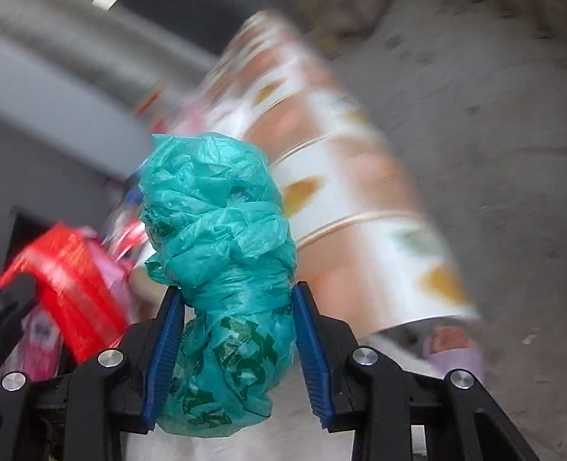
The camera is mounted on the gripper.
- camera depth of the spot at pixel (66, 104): 0.97 metres
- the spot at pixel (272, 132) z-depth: 0.33 metres
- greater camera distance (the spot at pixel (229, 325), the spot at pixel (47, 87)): the spot at pixel (47, 87)
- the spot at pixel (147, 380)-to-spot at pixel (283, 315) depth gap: 0.04 metres
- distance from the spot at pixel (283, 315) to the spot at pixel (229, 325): 0.02 metres
